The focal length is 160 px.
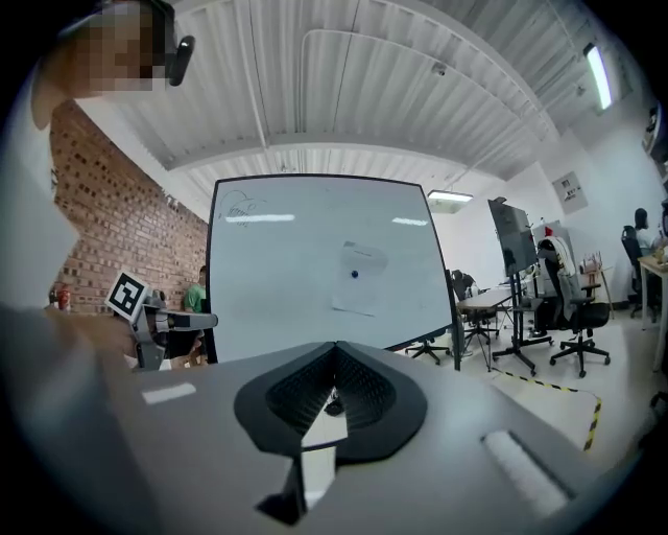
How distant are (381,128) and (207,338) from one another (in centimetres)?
248.2

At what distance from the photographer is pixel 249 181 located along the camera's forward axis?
67.1cm

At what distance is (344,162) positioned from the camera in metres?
2.13

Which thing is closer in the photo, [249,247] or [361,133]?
[249,247]

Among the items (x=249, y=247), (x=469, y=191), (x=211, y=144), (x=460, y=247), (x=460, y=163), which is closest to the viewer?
(x=249, y=247)

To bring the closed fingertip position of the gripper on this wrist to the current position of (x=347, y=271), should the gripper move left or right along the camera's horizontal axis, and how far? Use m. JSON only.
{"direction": "right", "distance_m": 0.057}

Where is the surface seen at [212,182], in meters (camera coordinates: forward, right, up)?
(2.004, -2.006, 1.359)

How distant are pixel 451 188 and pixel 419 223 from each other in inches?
117.18

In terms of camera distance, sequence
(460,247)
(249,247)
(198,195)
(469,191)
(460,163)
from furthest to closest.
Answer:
(460,247), (469,191), (198,195), (460,163), (249,247)

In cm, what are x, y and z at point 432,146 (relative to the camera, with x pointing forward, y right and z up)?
(175.9, 141.7, 173.6)

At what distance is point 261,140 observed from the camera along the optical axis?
4.264 feet

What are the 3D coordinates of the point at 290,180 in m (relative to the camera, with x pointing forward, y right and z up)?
(0.717, -0.224, 0.427)

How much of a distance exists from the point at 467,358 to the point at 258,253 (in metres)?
2.48

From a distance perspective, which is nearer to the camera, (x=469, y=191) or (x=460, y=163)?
(x=460, y=163)

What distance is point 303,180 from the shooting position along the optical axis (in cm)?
73.0

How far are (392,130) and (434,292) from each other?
2.02 m

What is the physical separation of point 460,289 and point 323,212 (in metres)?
2.65

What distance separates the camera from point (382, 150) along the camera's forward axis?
1670mm

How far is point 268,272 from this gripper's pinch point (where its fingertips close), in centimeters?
57.2

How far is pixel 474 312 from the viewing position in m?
1.77

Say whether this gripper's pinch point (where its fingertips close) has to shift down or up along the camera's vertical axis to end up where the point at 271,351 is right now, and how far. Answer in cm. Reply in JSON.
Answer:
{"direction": "down", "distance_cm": 28.4}

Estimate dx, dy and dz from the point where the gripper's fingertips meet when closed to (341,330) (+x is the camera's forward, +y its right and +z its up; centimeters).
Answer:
(51.5, 3.3, -21.5)

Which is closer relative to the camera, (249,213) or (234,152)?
(249,213)

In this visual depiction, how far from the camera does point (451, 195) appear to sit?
235.6 cm

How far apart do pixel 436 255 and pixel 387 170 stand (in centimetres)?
218.7

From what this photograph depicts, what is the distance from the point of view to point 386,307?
0.68 meters

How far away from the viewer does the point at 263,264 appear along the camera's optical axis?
2.015 feet
